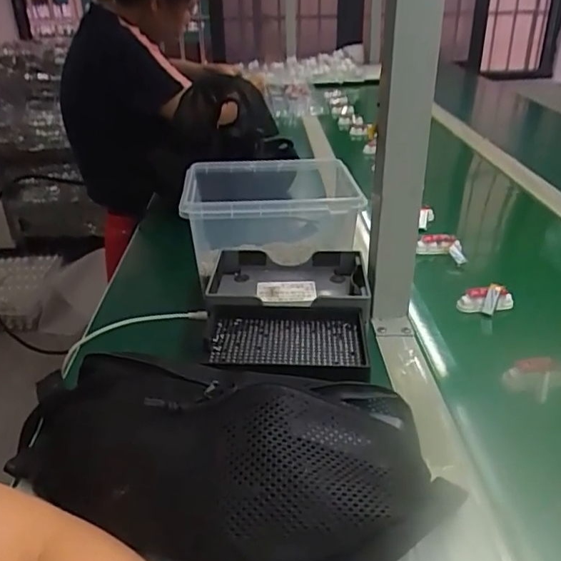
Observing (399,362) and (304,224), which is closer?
(399,362)

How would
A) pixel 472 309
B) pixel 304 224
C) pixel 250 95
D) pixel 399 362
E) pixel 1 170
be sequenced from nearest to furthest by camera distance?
pixel 399 362 → pixel 472 309 → pixel 304 224 → pixel 250 95 → pixel 1 170

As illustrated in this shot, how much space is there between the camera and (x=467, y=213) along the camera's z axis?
243.9 cm

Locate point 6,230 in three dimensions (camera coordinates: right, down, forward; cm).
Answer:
(-116.3, -21.0, 234.6)

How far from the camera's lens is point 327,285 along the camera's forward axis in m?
0.579

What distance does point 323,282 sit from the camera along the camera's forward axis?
0.579m

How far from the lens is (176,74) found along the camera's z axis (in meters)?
1.354

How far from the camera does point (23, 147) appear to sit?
2160 mm

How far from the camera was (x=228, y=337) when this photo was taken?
48.3 cm

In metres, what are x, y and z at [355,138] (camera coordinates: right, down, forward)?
(0.182, -0.343, 1.334)

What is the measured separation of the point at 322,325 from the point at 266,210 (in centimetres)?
14.8

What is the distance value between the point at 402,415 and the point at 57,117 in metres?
2.136

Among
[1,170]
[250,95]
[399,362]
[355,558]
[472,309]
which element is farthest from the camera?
[1,170]

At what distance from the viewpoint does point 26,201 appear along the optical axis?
220.5 cm

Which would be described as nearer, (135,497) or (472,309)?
(135,497)

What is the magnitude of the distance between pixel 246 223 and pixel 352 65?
1.438m

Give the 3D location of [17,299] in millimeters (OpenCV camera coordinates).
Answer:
(-904, 65, 1900)

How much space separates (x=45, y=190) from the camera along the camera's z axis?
216.6cm

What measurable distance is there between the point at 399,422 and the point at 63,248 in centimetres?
216.1

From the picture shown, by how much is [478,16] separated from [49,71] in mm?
1757

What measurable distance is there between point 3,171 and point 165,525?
87.56 inches

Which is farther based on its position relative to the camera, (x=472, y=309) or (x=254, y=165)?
(x=254, y=165)

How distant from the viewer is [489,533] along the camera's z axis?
355mm
